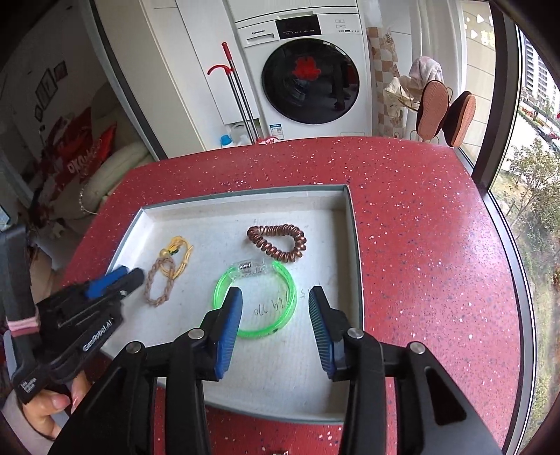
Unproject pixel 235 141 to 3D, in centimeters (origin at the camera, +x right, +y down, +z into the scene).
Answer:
(-23.2, -59.1, 119.6)

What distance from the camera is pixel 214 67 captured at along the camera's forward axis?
692 mm

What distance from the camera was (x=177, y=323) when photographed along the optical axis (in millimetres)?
192

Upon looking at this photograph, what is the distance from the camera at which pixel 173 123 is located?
0.87 metres

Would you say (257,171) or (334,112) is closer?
(257,171)

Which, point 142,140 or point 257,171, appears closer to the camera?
point 257,171

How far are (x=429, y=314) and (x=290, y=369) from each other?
0.424ft

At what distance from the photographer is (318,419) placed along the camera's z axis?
9.8 centimetres

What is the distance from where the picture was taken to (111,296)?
14.3 centimetres

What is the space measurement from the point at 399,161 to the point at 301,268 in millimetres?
222

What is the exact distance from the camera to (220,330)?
0.08 meters

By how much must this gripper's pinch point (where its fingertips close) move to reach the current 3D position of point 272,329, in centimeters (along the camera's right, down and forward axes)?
(-0.3, 3.5, 3.1)

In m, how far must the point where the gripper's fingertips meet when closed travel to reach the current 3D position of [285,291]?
0.06

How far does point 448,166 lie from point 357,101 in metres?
0.90

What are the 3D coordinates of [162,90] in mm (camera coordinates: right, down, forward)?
(-515, -683, 716)

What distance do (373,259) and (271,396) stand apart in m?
0.15

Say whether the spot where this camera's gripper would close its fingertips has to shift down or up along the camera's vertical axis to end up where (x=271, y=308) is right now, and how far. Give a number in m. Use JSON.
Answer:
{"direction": "down", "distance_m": 0.024}

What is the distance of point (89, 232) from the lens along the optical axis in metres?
0.37

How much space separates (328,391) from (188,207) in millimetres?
258

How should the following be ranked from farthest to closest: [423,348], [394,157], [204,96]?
[204,96] → [394,157] → [423,348]

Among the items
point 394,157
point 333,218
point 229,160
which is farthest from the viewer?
point 229,160

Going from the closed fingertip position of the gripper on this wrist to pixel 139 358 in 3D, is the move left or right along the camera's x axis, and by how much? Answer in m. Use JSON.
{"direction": "left", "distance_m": 0.051}

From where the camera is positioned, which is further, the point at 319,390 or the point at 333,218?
the point at 333,218

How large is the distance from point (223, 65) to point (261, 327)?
988mm

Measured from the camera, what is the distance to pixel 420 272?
0.555 feet

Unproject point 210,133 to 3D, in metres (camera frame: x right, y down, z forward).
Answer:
(-0.348, -0.584, 1.048)

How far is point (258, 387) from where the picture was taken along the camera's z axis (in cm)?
14.3
